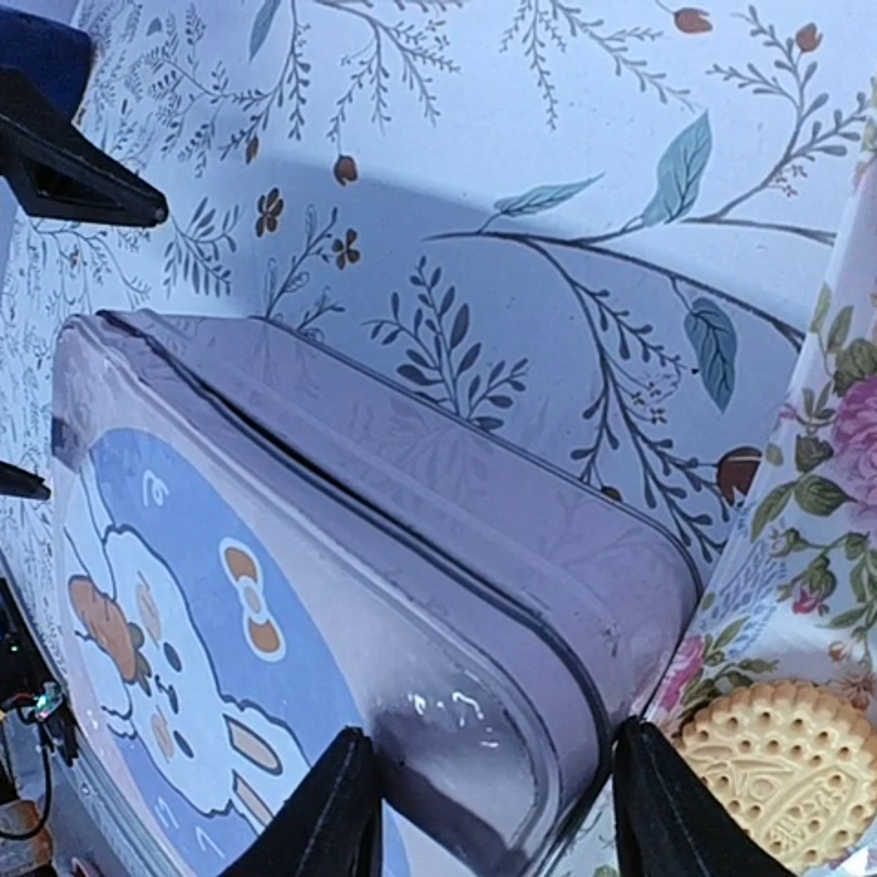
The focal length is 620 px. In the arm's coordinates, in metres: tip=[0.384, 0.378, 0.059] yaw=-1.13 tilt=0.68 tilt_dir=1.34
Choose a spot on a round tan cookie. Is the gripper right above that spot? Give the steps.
Round tan cookie: at (793, 762)
Going straight down, the gripper lands at: (498, 753)
Offset right in the picture ≈ 0.045 m
Offset up in the picture ≈ -0.015 m
Picture right, in the arm's axes = (cos(yaw), sin(yaw)) = (cos(-1.13), sin(-1.13)) = (0.427, -0.904)
Picture up, in the arm's axes = (-sin(yaw), cos(yaw)) = (0.904, 0.427)
Move = offset right × picture right + offset up × picture up = 0.045 × (0.427, -0.904) + (-0.015) × (0.904, 0.427) = (0.006, -0.047) m
New position = tip + move = (0.384, 0.378) + (0.006, -0.047) = (0.390, 0.331) m
Distance to move = √(0.006² + (-0.047)²) = 0.047 m
Lined up (within 0.02 m)? 0.047 ≥ 0.02, so no
